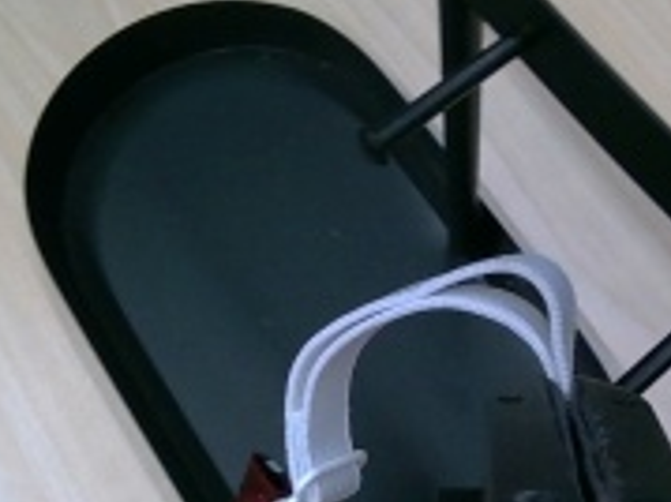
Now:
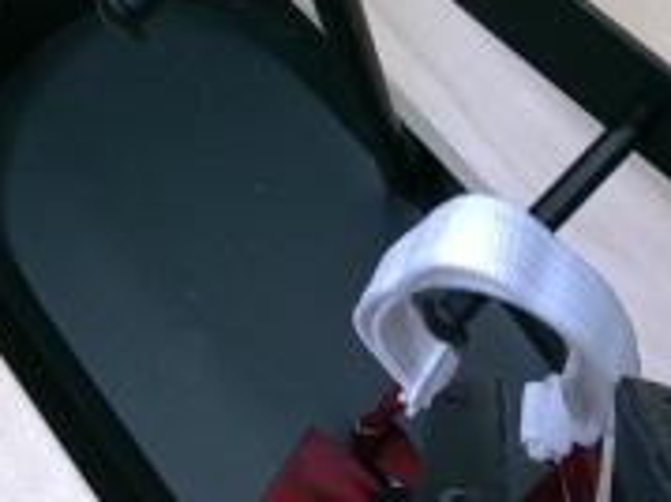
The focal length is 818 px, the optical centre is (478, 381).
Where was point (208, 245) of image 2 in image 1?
[284, 279]
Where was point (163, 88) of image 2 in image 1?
[252, 132]
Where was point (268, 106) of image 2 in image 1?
[347, 160]
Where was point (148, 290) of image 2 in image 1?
[226, 313]
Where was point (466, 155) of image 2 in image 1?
[520, 224]
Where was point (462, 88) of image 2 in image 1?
[520, 164]
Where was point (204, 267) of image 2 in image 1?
[279, 299]
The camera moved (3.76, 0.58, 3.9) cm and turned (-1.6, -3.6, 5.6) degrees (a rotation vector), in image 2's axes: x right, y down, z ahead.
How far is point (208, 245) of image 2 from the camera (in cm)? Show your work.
Match in image 1: (284, 279)
Lens distortion: small
With the camera's turn undone = (284, 279) rotated by (1.6, 3.6, -5.6) degrees = (327, 274)
Shift in x = 327 − 208 = 119 px
Pixels from centre = 327 − 478 = -151 px
Depth = (focal length × move right − pixels from centre × move ahead) / shift = (818 × 3.76 − (-151) × 3.9) / 119 = (3075.68 − (-588.9)) / 119 = 3664.58 / 119 = 30.8 cm
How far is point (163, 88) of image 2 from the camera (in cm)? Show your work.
Match in image 1: (252, 132)
Lens distortion: small
With the camera's turn undone = (252, 132) rotated by (1.6, 3.6, -5.6) degrees = (281, 132)
Shift in x = 281 − 163 = 118 px
Pixels from centre = 281 − 478 = -197 px
Depth = (focal length × move right − pixels from centre × move ahead) / shift = (818 × 3.76 − (-197) × 3.9) / 118 = (3075.68 − (-768.3)) / 118 = 3843.98 / 118 = 32.6 cm
